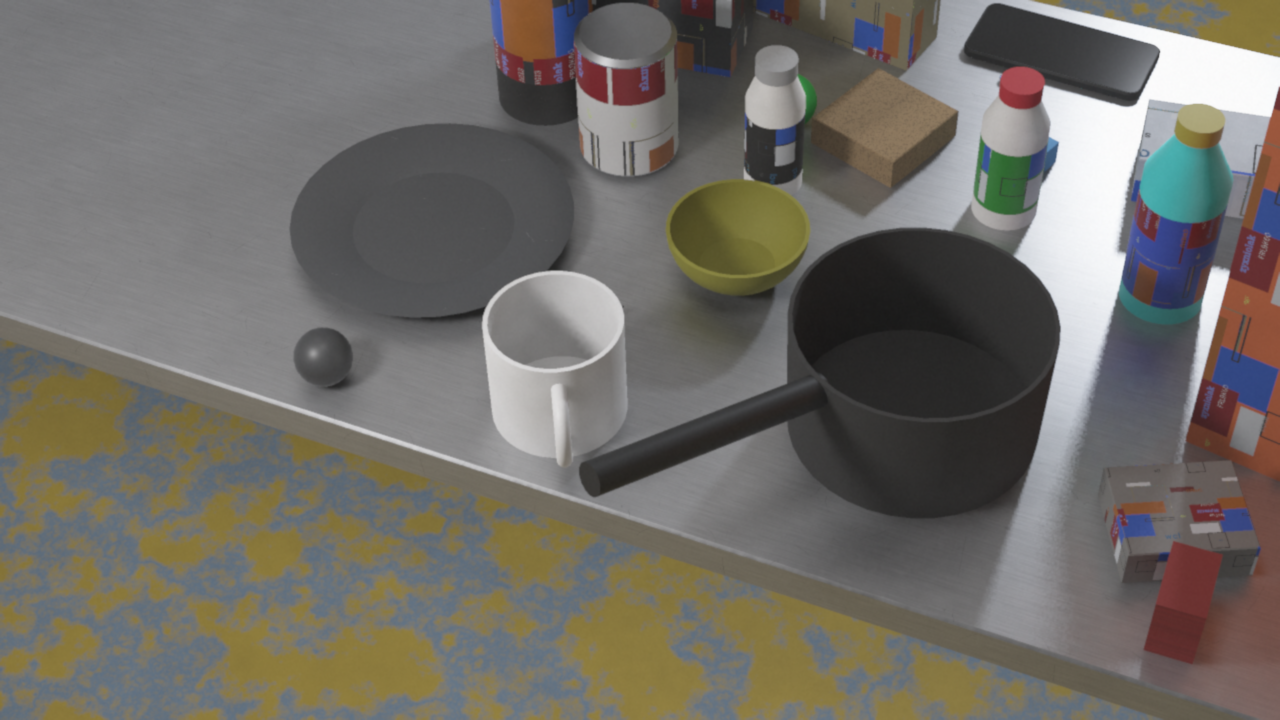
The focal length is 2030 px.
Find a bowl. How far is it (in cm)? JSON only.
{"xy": [737, 235], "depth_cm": 145.8}
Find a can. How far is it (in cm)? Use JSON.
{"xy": [627, 89], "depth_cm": 144.6}
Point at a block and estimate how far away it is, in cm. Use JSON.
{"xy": [1183, 602], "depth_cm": 117.9}
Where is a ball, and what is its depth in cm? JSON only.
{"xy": [323, 356], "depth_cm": 134.6}
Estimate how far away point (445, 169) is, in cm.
151.5
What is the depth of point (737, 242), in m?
1.455
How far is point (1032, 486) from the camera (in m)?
1.301
